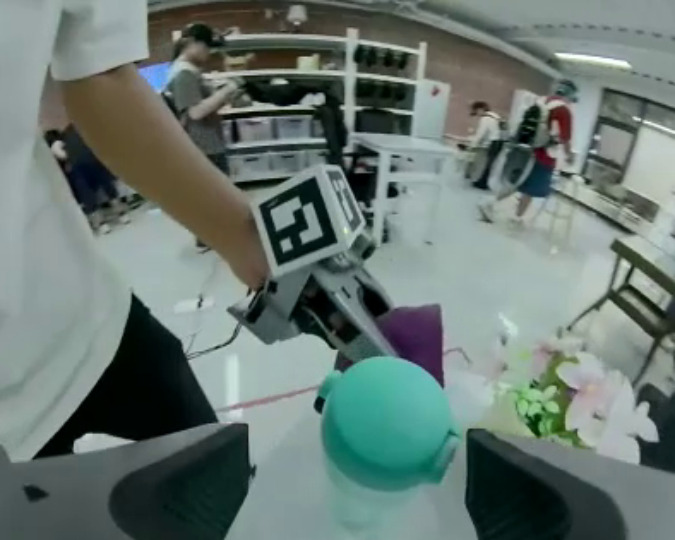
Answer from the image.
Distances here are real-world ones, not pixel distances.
Q1. distance from pixel 578,359 to pixel 269,180? Roughly is fine.
A1. 145in

Q2. From where the camera sits, does pixel 293,362 lie nearer than pixel 269,180? (Y/N)
A2. Y

Q3. At what distance from the camera does pixel 578,359 appear? Roughly is fine.
A3. 7in

Q4. Which is the far one, pixel 458,105 or pixel 398,79?
A4. Pixel 458,105

Q5. Depth to pixel 326,177, please. Roughly is fine.
A5. 7in

